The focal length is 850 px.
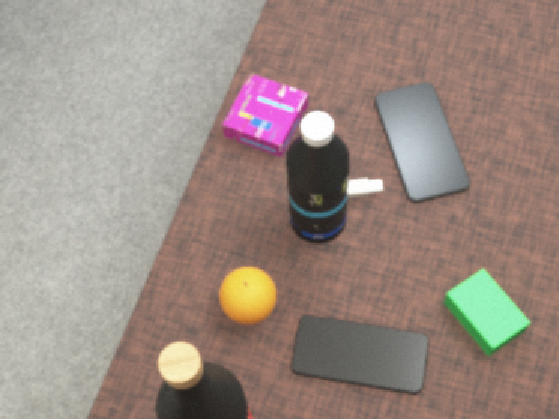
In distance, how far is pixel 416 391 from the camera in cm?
87.6

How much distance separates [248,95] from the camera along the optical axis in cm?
103.8

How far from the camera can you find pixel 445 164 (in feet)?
3.289

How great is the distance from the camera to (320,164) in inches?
33.09

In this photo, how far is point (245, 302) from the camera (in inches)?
34.81

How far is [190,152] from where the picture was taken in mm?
1764

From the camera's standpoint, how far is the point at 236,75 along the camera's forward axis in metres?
1.086

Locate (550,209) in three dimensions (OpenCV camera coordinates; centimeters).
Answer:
(30.7, 0.1, 97.8)

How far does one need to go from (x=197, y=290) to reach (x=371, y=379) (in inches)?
8.61

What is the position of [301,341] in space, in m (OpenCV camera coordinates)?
(0.023, 0.142, 0.907)

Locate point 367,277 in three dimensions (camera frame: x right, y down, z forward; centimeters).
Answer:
(9.8, 7.6, 94.9)

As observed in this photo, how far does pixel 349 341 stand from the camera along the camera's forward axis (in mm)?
905

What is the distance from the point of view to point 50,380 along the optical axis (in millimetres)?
1545
